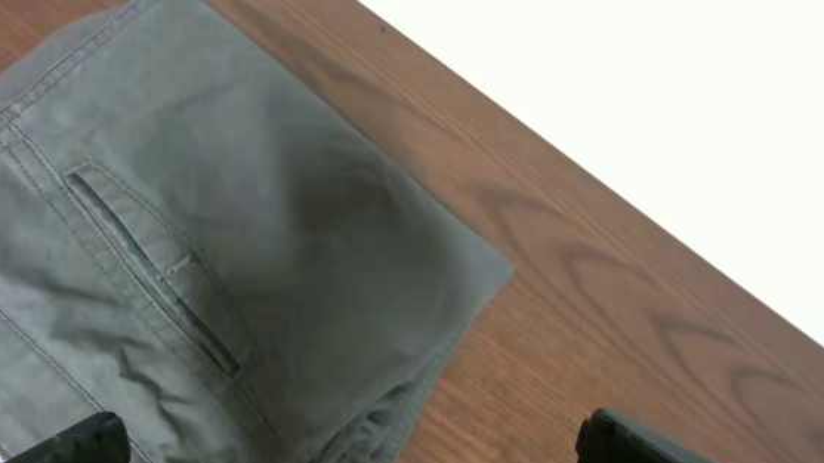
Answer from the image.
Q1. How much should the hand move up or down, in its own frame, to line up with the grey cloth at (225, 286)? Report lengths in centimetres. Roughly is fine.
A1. down 5

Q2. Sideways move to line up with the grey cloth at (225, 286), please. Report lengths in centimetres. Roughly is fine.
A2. left 7

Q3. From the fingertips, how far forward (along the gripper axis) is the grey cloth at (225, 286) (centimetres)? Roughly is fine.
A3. 15

